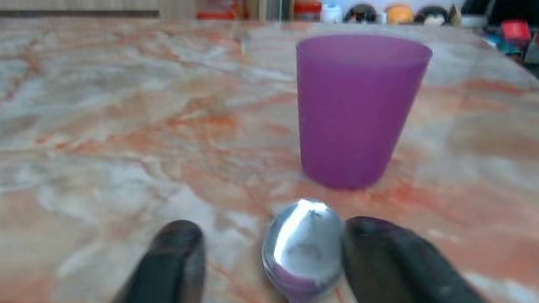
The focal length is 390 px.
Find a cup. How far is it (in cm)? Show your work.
Position in the image: (359, 82)
Edge pixels: (299, 111), (409, 111)
Apparent span = 409 - 299 = 110 px
Actual span ≈ 5.9 cm
Depth = focal length × actual span / apparent span = 390 × 5.9 / 110 = 20.9 cm
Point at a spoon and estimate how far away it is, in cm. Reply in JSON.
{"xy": [301, 252], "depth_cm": 16.9}
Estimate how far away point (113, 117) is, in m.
0.34
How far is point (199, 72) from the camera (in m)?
0.46
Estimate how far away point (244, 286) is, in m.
0.17
